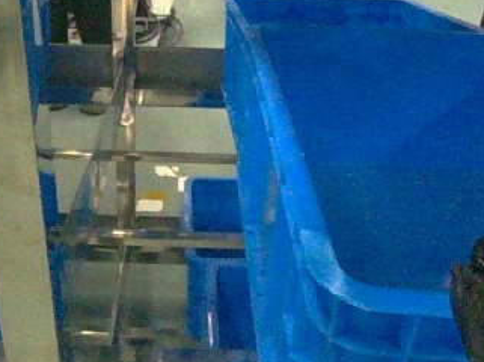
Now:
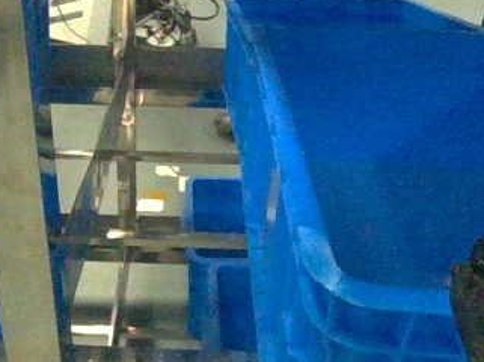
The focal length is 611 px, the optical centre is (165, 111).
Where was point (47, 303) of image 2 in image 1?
[45, 302]
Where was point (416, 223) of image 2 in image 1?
[414, 223]
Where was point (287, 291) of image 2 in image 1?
[284, 290]
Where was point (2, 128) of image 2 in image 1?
[0, 128]
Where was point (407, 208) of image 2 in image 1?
[405, 208]
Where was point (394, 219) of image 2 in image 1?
[392, 219]
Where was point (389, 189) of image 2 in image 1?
[387, 189]
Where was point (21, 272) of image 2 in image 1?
[20, 271]
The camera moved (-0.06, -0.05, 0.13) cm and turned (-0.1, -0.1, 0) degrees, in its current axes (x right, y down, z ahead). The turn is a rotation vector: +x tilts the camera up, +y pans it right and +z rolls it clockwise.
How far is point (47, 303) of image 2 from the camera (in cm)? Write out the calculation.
In image 1: (45, 302)
Lens distortion: small
Corrected for the turn = (45, 302) rotated by (0.1, 0.1, 0) degrees = (46, 301)
Disparity in y = 301 − 303 = -2 px, too small to triangulate
Depth by eye ≈ 37.2 cm
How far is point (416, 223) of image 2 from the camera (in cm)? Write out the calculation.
In image 1: (414, 223)
Lens distortion: small
Corrected for the turn = (414, 223) rotated by (0.1, 0.1, 0) degrees = (415, 222)
Disparity in x = 415 − 416 = -1 px, too small to triangulate
Depth by eye ≈ 59.5 cm
